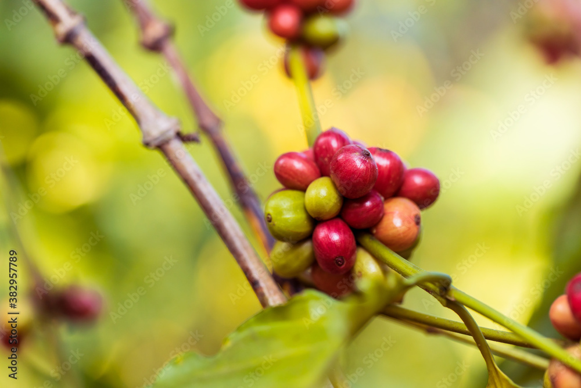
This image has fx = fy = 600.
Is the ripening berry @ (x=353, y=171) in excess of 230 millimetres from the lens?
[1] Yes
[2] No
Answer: 2
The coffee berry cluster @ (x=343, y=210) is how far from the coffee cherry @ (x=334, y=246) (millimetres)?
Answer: 13 millimetres
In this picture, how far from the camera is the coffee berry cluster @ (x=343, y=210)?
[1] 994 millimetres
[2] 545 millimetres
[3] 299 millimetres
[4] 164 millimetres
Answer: 4
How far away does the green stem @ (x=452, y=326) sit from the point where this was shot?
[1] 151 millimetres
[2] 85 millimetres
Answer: 1
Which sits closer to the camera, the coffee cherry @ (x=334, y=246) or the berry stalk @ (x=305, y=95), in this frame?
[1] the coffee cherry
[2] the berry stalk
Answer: 1
